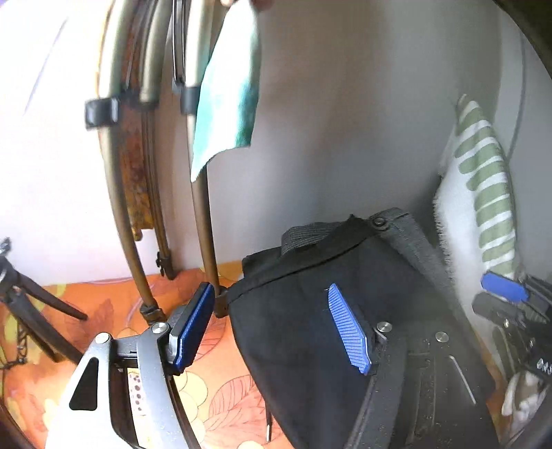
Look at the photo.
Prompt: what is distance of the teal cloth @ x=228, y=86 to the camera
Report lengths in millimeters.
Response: ~93 millimeters.

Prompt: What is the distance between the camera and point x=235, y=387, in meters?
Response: ~0.187 meters.

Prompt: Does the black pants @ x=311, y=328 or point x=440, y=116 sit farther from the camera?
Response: Point x=440, y=116.

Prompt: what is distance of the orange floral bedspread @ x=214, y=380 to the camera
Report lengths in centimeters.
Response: ~18.9 centimeters.

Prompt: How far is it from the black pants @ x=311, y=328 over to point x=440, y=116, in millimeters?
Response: ~484 millimeters.

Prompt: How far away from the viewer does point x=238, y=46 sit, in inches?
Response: ~3.4 inches.

